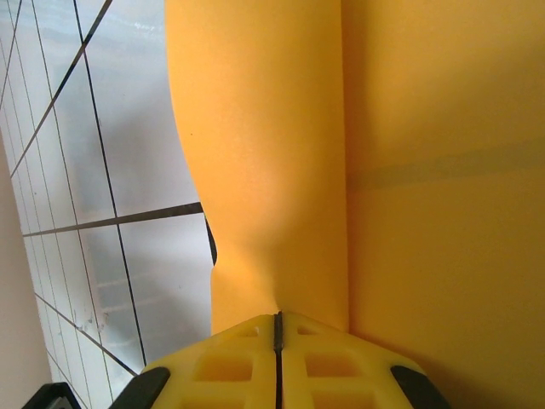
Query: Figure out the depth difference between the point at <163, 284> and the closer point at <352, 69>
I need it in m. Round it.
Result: 0.09m
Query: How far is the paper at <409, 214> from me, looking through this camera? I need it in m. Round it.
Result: 0.07m
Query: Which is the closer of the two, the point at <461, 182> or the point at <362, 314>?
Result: The point at <461, 182>
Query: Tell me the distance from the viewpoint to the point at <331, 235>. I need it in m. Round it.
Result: 0.08m
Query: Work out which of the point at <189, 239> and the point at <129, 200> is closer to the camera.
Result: The point at <189, 239>
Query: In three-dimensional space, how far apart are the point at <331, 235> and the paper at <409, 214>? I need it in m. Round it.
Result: 0.02m
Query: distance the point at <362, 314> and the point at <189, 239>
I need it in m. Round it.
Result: 0.08m
